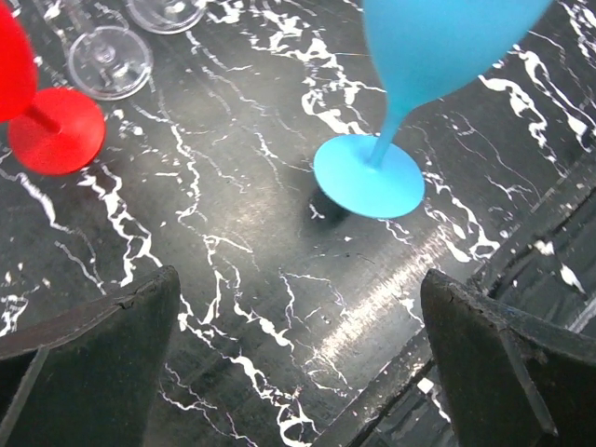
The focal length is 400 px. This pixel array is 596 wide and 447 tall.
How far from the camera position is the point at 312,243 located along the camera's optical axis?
336 mm

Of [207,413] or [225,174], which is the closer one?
[207,413]

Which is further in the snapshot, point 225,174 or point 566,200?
point 566,200

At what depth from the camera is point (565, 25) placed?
0.396m

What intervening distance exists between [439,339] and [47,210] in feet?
1.034

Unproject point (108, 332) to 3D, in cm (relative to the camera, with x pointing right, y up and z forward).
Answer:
(-4.5, -2.6, 9.5)

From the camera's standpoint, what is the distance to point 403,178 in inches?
10.21

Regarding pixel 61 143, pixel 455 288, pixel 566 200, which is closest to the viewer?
pixel 455 288

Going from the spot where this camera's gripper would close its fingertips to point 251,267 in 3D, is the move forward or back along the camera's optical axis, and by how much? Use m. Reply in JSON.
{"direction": "forward", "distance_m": 0.179}

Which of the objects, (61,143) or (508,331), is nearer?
(508,331)

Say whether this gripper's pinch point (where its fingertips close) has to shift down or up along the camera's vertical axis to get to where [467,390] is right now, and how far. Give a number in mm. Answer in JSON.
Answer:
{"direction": "down", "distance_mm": 25}

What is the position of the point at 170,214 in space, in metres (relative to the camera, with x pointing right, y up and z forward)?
(-0.103, 0.007, 0.329)

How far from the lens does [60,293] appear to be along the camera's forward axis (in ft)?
1.022

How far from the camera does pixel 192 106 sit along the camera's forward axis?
1.137ft

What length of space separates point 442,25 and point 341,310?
0.758 ft

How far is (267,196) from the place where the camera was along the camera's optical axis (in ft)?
1.114

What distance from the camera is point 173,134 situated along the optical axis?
0.341m

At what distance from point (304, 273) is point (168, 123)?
0.559 feet

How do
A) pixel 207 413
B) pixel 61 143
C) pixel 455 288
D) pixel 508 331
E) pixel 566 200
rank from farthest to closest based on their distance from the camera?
pixel 566 200, pixel 61 143, pixel 207 413, pixel 455 288, pixel 508 331

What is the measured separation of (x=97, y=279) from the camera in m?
0.316

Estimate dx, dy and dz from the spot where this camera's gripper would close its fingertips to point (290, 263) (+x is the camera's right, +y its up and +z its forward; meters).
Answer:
(-0.007, -0.013, 0.183)

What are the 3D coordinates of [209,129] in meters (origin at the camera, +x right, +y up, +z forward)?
(-0.075, 0.079, 0.345)

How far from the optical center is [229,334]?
1.044ft

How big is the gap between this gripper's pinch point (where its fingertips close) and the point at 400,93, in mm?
105

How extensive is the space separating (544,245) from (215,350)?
302mm

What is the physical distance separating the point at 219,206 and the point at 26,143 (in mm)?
161

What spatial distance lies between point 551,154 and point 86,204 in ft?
1.359
